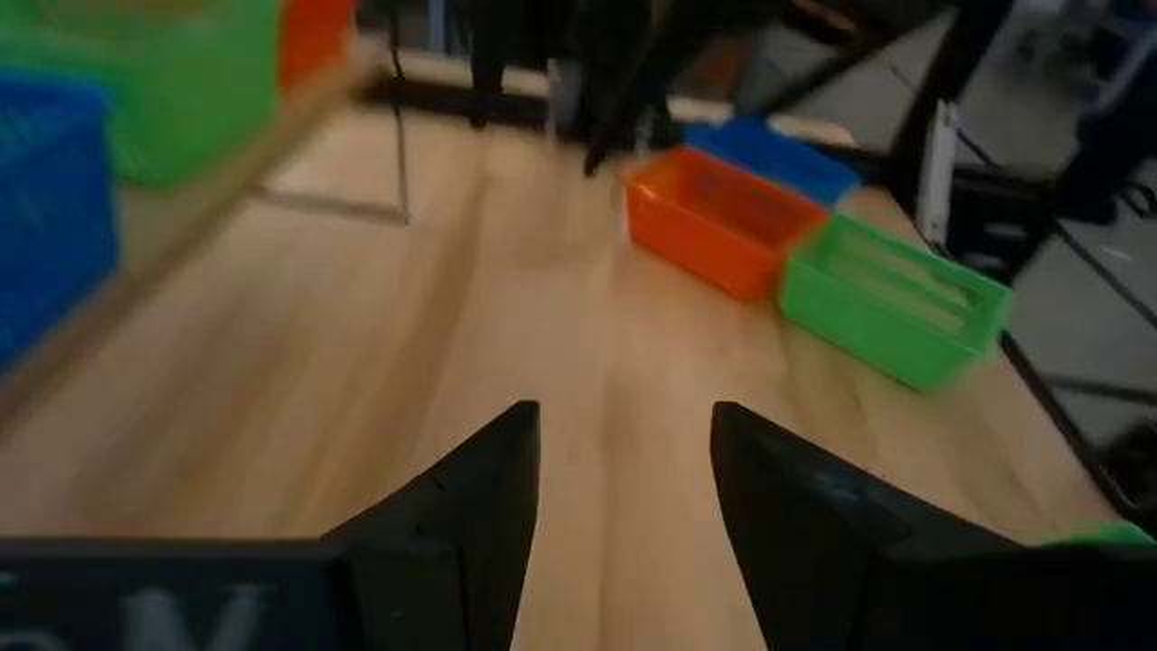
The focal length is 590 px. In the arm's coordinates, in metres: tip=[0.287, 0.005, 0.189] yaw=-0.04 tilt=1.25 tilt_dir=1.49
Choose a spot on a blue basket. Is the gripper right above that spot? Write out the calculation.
Blue basket: at (58, 232)
Going straight down, the gripper lands: below the image
Error right in the image ≈ -0.167 m
Error up in the image ≈ 0.081 m
Image right, in the arm's axes = (cos(yaw), sin(yaw)) = (cos(-0.04), sin(-0.04)) = (0.999, -0.040)
Image up, in the arm's axes = (-sin(yaw), cos(yaw)) = (0.040, 0.999)
Move = error right · image right + error up · image up = -0.167 · (0.999, -0.040) + 0.081 · (0.040, 0.999) = (-0.164, 0.088) m
Target = tip + move = (0.287, 0.005) + (-0.164, 0.088) = (0.123, 0.093) m
Length of the move = √((-0.164)² + 0.088²) = 0.186 m
Lined up (within 0.02 m)? 0.186 ≥ 0.02, so no
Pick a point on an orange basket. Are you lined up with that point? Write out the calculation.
Orange basket: at (720, 234)
Going straight down, the gripper lands: below the image
Error right in the image ≈ 0.117 m
Error up in the image ≈ 0.346 m
Image right, in the arm's axes = (cos(yaw), sin(yaw)) = (cos(-0.04), sin(-0.04)) = (0.999, -0.040)
Image up, in the arm's axes = (-sin(yaw), cos(yaw)) = (0.040, 0.999)
Move = error right · image right + error up · image up = 0.117 · (0.999, -0.040) + 0.346 · (0.040, 0.999) = (0.131, 0.341) m
Target = tip + move = (0.287, 0.005) + (0.131, 0.341) = (0.418, 0.346) m
Length of the move = √(0.131² + 0.341²) = 0.365 m
Lined up (within 0.02 m)? 0.365 ≥ 0.02, so no
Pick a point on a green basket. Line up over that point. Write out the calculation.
Green basket: at (850, 306)
Going straight down, the gripper lands: below the image
Error right in the image ≈ 0.216 m
Error up in the image ≈ 0.291 m
Image right, in the arm's axes = (cos(yaw), sin(yaw)) = (cos(-0.04), sin(-0.04)) = (0.999, -0.040)
Image up, in the arm's axes = (-sin(yaw), cos(yaw)) = (0.040, 0.999)
Move = error right · image right + error up · image up = 0.216 · (0.999, -0.040) + 0.291 · (0.040, 0.999) = (0.227, 0.282) m
Target = tip + move = (0.287, 0.005) + (0.227, 0.282) = (0.514, 0.287) m
Length of the move = √(0.227² + 0.282²) = 0.362 m
Lined up already (within 0.02 m)? 0.362 ≥ 0.02, so no
